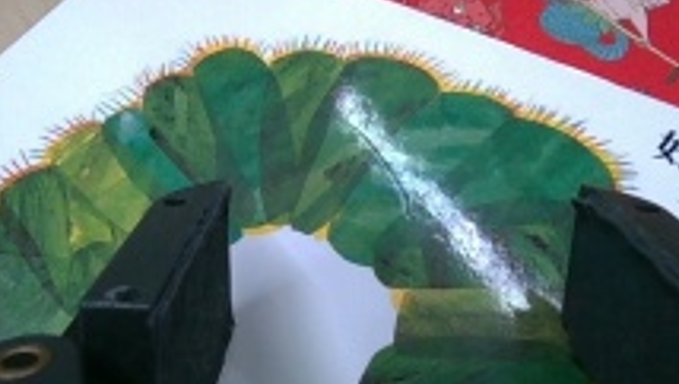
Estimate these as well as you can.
Is the point at (528, 357) further away from the camera than the caterpillar book @ (375, 138)? (Y/N) N.
Estimate the distance between the camera and the point at (106, 230). I need it in inches. Round it. Approximately 5 inches.
From the camera's point of view, is the point at (115, 382) or the point at (521, 239) farther away? The point at (521, 239).
So how far away from us is the point at (477, 160) in this picture in inches? Round it. Approximately 5 inches.
How far is the point at (318, 198) from where the picture was taken in inches? Round it. Approximately 5 inches.
Give me the depth of the point at (309, 357). I need it in inches. Round it. Approximately 4 inches.
